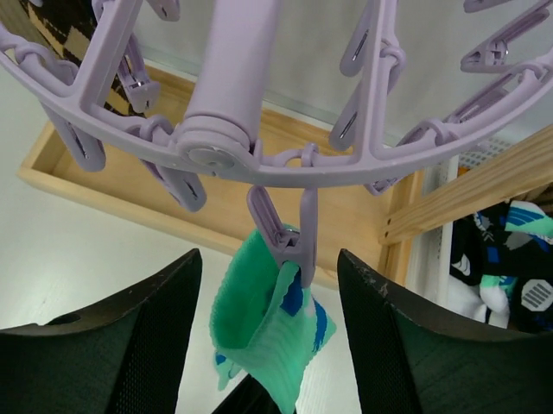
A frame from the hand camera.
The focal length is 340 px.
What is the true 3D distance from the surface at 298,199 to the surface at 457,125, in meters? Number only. 0.429
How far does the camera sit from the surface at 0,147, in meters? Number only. 0.511
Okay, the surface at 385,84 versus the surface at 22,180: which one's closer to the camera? surface at 385,84
